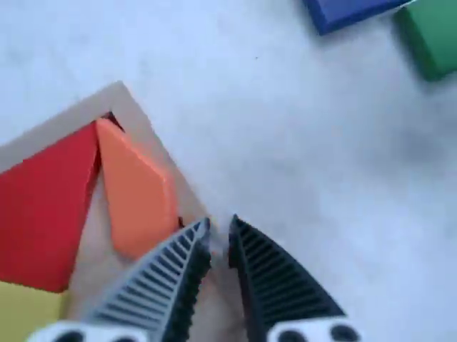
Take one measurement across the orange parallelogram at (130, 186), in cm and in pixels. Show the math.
Actual span ≈ 2.7 cm
Endpoints: (105, 190), (173, 180)
Apparent span = √((173 - 105)² + (190 - 180)²) = 69 px
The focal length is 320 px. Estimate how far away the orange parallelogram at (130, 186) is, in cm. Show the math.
Distance = focal length · actual span / apparent span = 320 · 2.7 / 69 = 12.5 cm
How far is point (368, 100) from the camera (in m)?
0.140
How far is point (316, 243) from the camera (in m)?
0.135
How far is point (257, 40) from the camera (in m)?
0.140
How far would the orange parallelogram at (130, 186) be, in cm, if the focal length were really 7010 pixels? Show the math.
Distance = focal length · actual span / apparent span = 7010 · 2.7 / 69 = 274.3 cm
